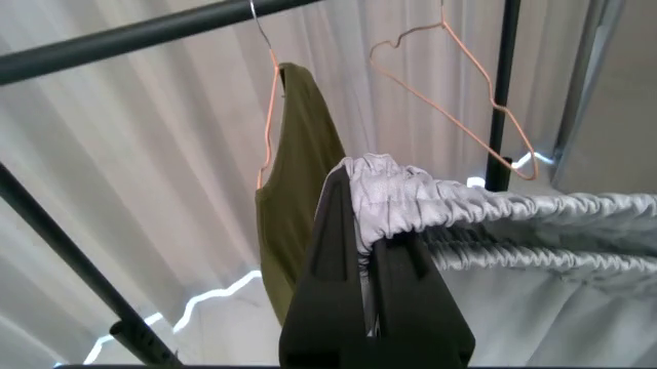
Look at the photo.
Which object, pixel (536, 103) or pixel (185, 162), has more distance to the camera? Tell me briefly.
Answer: Pixel (536, 103) is the farther one.
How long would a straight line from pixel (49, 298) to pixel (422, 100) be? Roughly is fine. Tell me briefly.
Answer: My estimate is 1541 mm.
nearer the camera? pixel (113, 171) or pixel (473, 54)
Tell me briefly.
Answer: It's pixel (113, 171).
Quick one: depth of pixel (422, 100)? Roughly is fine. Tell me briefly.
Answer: I'd estimate 1332 mm.
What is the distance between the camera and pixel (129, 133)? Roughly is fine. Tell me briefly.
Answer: It's roughly 991 mm from the lens.
